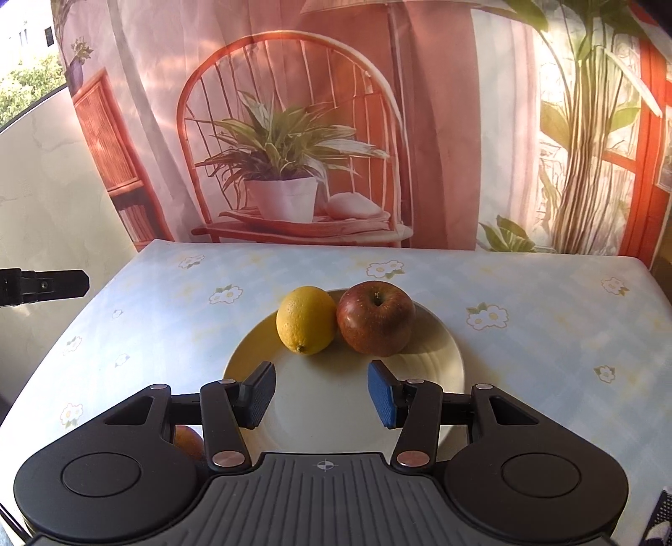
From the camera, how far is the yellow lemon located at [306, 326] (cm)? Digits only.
26.7
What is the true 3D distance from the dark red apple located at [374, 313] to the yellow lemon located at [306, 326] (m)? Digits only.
0.058
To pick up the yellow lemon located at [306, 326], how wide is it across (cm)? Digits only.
5.3
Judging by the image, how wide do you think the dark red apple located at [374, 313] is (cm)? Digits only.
6.5
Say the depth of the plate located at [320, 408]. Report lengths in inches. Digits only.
9.9
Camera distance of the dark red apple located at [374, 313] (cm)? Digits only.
25.0
